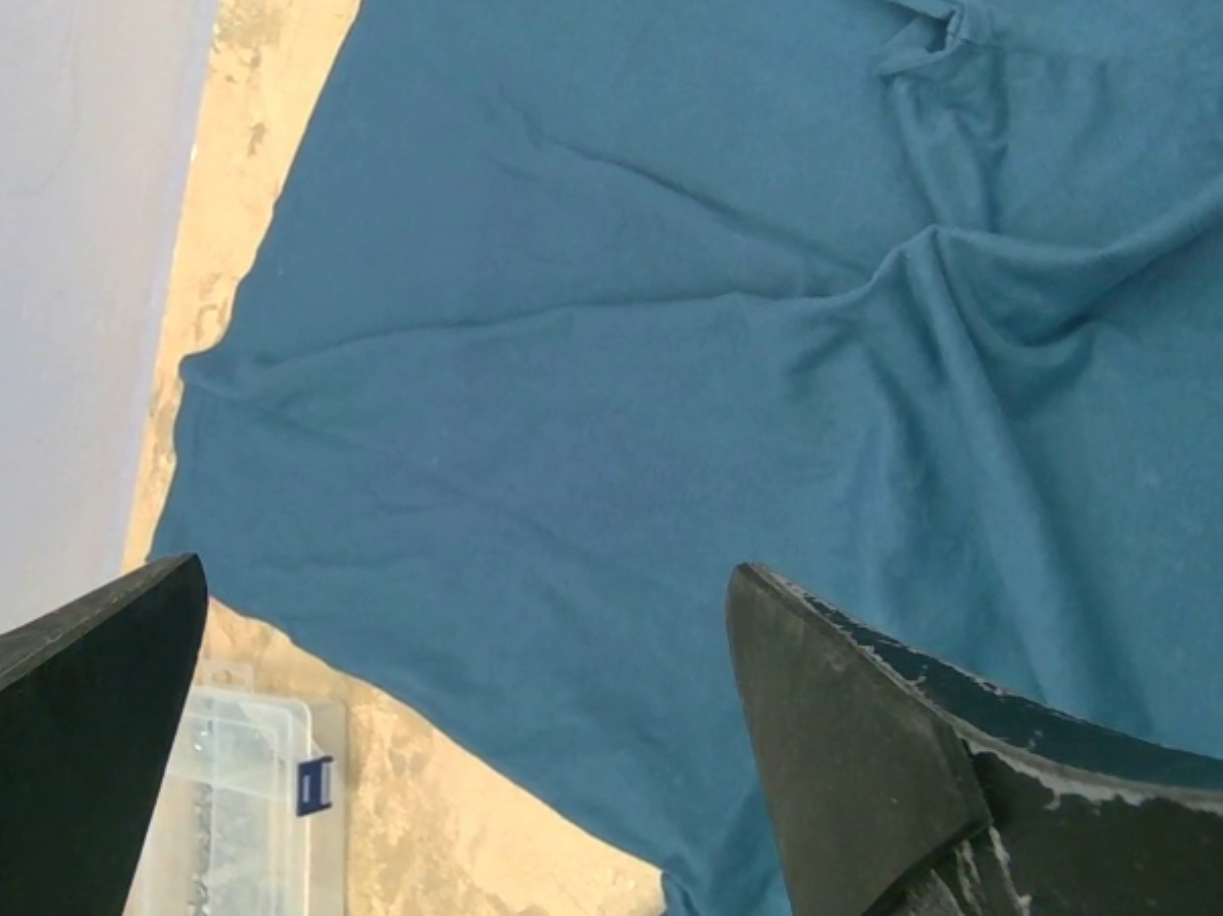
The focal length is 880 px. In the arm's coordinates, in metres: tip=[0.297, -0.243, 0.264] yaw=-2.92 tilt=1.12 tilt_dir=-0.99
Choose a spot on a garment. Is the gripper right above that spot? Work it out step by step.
Garment: pixel (803, 260)
Going straight down, the gripper lands at: (851, 578)
Offset right in the image ≈ -0.009 m
Offset up in the image ≈ 0.130 m
Image right, in the arm's axes = (cos(yaw), sin(yaw)) = (cos(-2.92), sin(-2.92)) = (-0.976, -0.220)
Image up, in the arm's axes = (-sin(yaw), cos(yaw)) = (0.220, -0.976)
Move = offset right × image right + offset up × image up = -0.009 × (-0.976, -0.220) + 0.130 × (0.220, -0.976) = (0.037, -0.125) m
Goal = tip + move = (0.297, -0.243) + (0.037, -0.125) = (0.334, -0.368) m
Distance to move = √(0.037² + (-0.125)²) = 0.130 m
Lined up (within 0.02 m)? 0.130 ≥ 0.02, so no
